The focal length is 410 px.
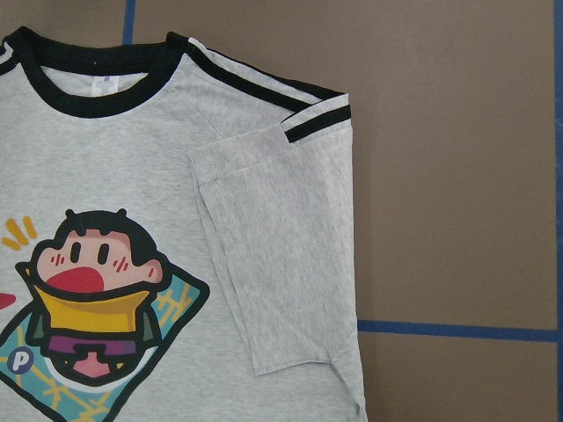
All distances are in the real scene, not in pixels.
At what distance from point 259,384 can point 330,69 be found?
0.290m

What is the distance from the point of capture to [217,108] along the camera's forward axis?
383 millimetres

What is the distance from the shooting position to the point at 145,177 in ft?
1.260

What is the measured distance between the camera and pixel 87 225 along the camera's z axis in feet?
1.259

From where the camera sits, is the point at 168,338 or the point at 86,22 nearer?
the point at 168,338

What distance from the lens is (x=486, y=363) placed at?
0.339 m

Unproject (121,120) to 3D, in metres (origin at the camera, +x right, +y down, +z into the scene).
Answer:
(-0.154, -0.086, 0.391)

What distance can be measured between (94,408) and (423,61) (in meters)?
0.432

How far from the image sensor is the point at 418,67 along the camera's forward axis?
14.54 inches

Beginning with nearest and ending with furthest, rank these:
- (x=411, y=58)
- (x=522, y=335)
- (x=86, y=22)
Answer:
(x=522, y=335), (x=411, y=58), (x=86, y=22)

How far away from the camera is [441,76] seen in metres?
0.366

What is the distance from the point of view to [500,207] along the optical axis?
35.0 centimetres

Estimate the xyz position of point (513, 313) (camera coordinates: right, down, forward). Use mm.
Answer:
(194, 87, 341)

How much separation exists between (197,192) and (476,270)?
0.836 feet

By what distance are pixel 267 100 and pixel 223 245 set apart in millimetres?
140

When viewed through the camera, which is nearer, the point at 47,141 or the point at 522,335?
the point at 522,335

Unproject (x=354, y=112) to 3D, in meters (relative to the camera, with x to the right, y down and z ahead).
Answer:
(0.066, -0.088, 0.372)

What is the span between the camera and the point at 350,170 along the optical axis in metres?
0.356

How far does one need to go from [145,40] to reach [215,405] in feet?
1.141

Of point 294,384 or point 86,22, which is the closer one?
point 294,384

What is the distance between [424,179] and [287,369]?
0.672 feet

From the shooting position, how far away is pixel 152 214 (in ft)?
1.244

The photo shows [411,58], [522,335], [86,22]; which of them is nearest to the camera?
[522,335]
